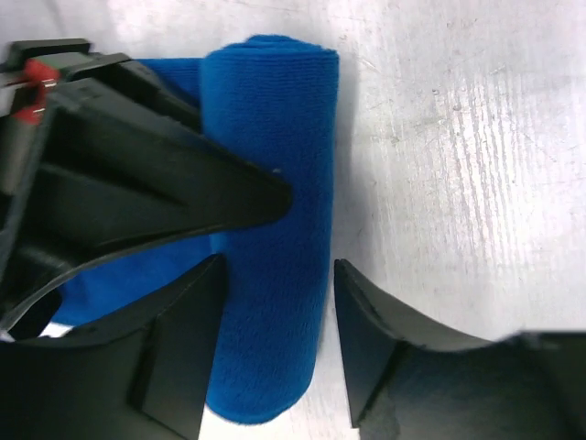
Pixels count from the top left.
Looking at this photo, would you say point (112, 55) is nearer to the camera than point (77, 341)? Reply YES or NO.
NO
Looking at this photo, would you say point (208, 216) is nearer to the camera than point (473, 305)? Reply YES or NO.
YES
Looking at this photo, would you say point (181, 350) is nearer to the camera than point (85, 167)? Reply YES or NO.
YES
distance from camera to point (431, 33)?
That's 5.6 inches.
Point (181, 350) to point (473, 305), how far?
approx 5.3 inches
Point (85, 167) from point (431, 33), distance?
They're about 5.4 inches apart.
